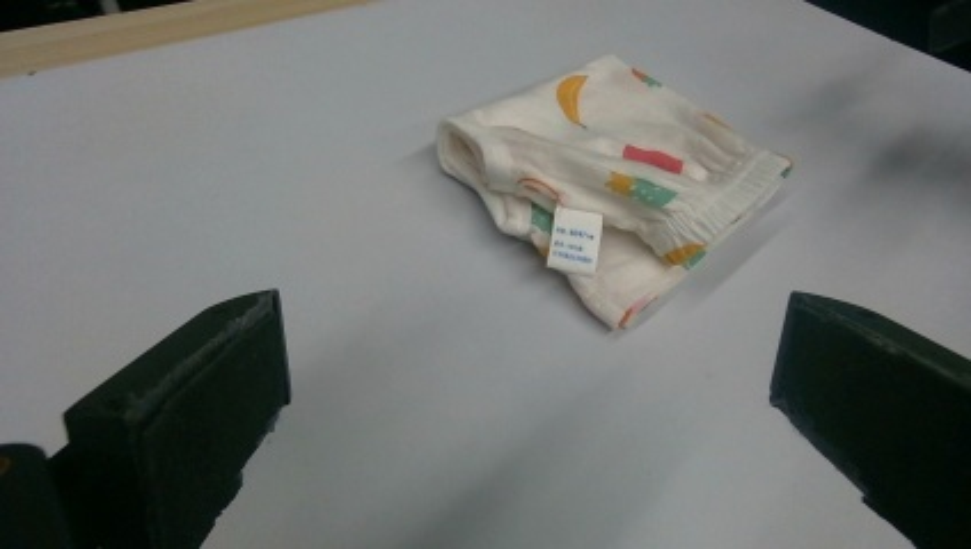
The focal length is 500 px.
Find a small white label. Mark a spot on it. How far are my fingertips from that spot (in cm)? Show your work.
Where the fingertips would meet: at (527, 307), depth: about 11.4 cm
Small white label: at (575, 241), depth: about 20.9 cm
Forward = object depth - fingertip depth = 20.9 - 11.4 = 9.5 cm
Right of the fingertips: about 2.8 cm
Down from the fingertips: about -2.2 cm
Straight-line distance = sqrt(forward^2 + right^2 + down^2) = sqrt(9.5^2 + 2.8^2 + (-2.2)^2) = 10.1 cm
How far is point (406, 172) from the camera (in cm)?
24.9
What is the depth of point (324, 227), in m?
0.220
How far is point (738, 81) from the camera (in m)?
0.360
